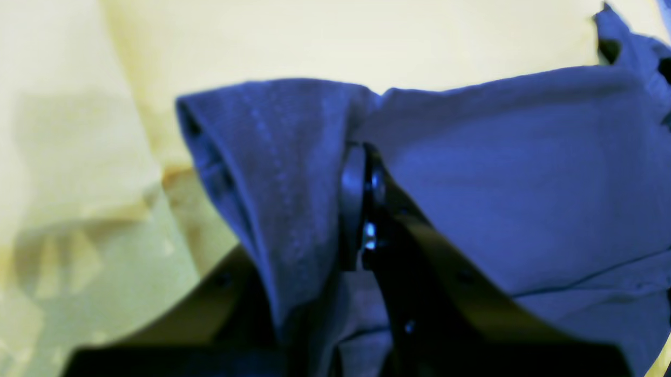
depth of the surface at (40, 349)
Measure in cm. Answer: In camera coordinates, the surface at (40, 349) has a depth of 11.6 centimetres.
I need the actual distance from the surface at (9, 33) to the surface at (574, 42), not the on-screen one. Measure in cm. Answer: The estimated distance from the surface at (574, 42) to the surface at (9, 33) is 46.0 centimetres.
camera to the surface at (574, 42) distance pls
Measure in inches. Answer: The camera sees the surface at (574, 42) at a depth of 12.5 inches.
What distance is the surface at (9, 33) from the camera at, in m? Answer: The z-distance from the camera to the surface at (9, 33) is 0.130 metres.
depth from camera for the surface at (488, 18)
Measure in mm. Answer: The surface at (488, 18) is at a depth of 265 millimetres.
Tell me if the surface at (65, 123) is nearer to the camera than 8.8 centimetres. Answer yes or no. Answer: No.
